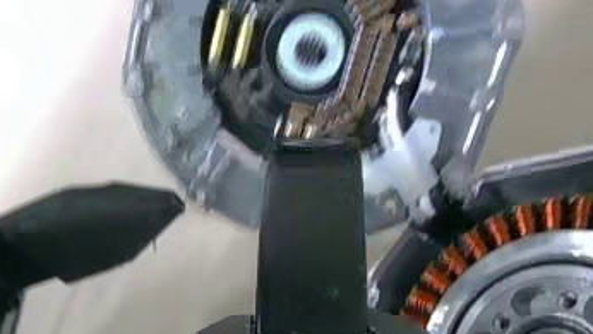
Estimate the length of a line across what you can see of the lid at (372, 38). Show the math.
Physical size: about 9.7 cm
Opposite edges: (130, 32), (517, 43)
Size in the image = sqrt((517 - 130)^2 + (43 - 32)^2) = 387 px
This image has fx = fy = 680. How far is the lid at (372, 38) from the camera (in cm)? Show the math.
Distance = focal length * physical size / size in the image = 680 * 9.7 / 387 = 17.0 cm
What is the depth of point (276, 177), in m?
0.096
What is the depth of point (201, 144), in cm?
18.8
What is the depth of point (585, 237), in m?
0.149
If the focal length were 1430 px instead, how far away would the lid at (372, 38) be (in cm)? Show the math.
Distance = focal length * physical size / size in the image = 1430 * 9.7 / 387 = 35.8 cm
